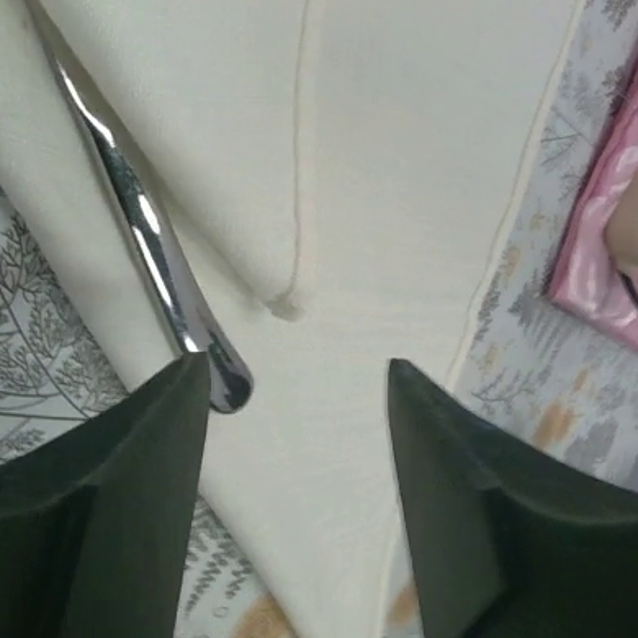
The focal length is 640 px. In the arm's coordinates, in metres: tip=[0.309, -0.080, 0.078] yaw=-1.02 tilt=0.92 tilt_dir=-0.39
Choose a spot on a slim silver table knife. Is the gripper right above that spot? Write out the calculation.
Slim silver table knife: at (195, 331)
Where the gripper would land: (157, 304)
Error right in the picture ~ 0.012 m
Error up in the picture ~ -0.012 m
Picture right, in the arm's axes = (cos(yaw), sin(yaw)) = (cos(-1.02), sin(-1.02)) = (0.523, -0.852)
Picture up, in the arm's axes = (-sin(yaw), cos(yaw)) = (0.852, 0.523)
Move = error right * picture right + error up * picture up = 0.012 * (0.523, -0.852) + (-0.012) * (0.852, 0.523) = (-0.004, -0.017) m
New position = tip + move = (0.309, -0.080) + (-0.004, -0.017) = (0.305, -0.097) m
Distance to move = sqrt((-0.004)**2 + (-0.017)**2) = 0.017 m
Lined up (within 0.02 m)? 0.017 < 0.02, so yes
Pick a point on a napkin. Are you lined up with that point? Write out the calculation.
Napkin: at (331, 66)
Where the gripper would land: (157, 304)
Error right in the picture ~ 0.071 m
Error up in the picture ~ 0.063 m
Picture right, in the arm's axes = (cos(yaw), sin(yaw)) = (cos(-1.02), sin(-1.02)) = (0.523, -0.852)
Picture up, in the arm's axes = (-sin(yaw), cos(yaw)) = (0.852, 0.523)
Move = error right * picture right + error up * picture up = 0.071 * (0.523, -0.852) + 0.063 * (0.852, 0.523) = (0.091, -0.028) m
New position = tip + move = (0.309, -0.080) + (0.091, -0.028) = (0.400, -0.108) m
Distance to move = sqrt(0.091**2 + (-0.028)**2) = 0.095 m
Lined up (within 0.02 m)? 0.095 >= 0.02, so no
